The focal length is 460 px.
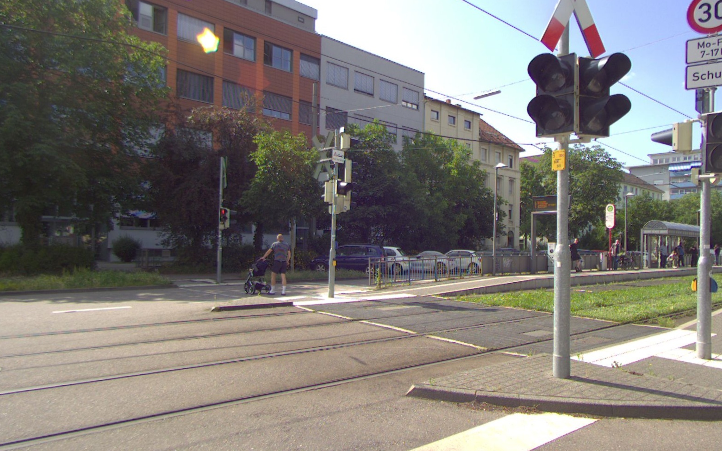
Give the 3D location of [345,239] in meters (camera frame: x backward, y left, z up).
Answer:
(-29.85, 0.96, -0.93)

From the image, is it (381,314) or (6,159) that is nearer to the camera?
(381,314)

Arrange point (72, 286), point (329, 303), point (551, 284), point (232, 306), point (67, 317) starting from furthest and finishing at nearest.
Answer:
point (72, 286), point (329, 303), point (232, 306), point (67, 317), point (551, 284)

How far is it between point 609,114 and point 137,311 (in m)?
8.84

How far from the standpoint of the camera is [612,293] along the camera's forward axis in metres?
13.0

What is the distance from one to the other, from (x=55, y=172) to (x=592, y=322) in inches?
817

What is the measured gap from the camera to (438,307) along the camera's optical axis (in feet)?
34.3

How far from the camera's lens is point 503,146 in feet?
210

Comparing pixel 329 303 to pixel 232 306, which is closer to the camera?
pixel 232 306

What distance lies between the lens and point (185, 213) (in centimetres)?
2301

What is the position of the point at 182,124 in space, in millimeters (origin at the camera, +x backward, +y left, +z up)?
(-26102, 9989, 5409)

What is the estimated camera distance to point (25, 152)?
19562mm

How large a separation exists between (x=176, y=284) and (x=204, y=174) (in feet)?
24.9

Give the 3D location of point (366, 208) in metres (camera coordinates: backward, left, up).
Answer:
(-28.06, -0.40, 0.99)

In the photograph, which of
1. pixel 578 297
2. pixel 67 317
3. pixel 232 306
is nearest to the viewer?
pixel 67 317

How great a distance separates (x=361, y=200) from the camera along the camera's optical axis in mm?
31838

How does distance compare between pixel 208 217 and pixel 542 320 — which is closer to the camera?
pixel 542 320

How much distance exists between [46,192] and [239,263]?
9.34 m

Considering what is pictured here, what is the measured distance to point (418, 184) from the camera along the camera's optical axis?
3446cm

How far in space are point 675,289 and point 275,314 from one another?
43.5 feet

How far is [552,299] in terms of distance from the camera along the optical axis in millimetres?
4575

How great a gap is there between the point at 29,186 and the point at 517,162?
70.6 metres

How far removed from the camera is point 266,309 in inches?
381
